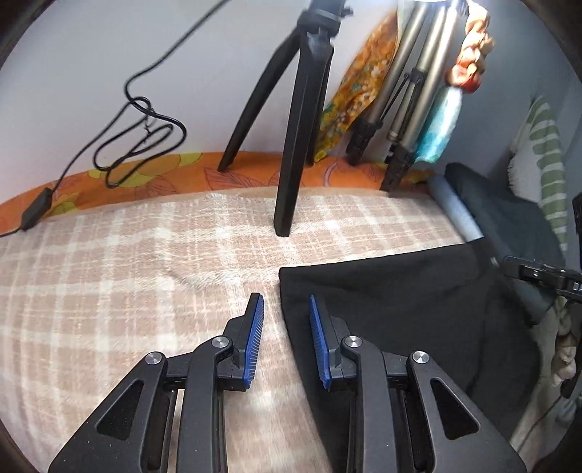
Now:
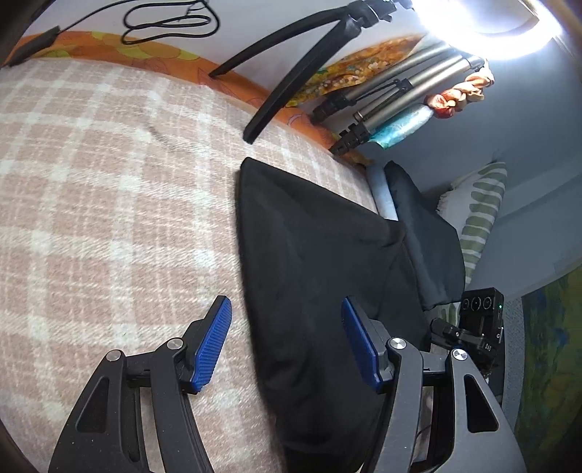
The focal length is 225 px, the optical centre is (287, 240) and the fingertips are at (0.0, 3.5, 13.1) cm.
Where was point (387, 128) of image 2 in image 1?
[427, 137]
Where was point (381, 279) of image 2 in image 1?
[478, 320]
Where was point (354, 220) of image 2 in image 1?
[433, 272]
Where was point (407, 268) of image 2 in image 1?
[507, 292]
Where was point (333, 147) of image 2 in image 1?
[384, 183]
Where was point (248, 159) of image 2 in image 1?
[282, 268]
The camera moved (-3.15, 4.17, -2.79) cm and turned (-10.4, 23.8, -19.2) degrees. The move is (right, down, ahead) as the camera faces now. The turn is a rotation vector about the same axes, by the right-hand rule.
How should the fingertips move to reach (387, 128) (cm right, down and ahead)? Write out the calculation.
In image 1: (427, 137)
Lens distortion: too large to triangulate
Depth ≈ 25.2 cm
Right of the camera ≈ 13.3 cm
Down from the camera ≈ -14.8 cm
From the fingertips = (right, down, depth) − fingertips = (13.3, -14.8, 25.2) − (0.0, 3.5, 13.1) = (13.3, -18.3, 12.1) cm
Between the fingers? no
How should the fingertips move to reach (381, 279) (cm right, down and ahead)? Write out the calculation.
In image 1: (478, 320)
Lens distortion: too large to triangulate
Depth ≈ 23.0 cm
Right of the camera ≈ 10.4 cm
Down from the camera ≈ 4.3 cm
From the fingertips = (right, down, depth) − fingertips = (10.4, 4.3, 23.0) − (0.0, 3.5, 13.1) = (10.4, 0.8, 9.9) cm
Between the fingers? no
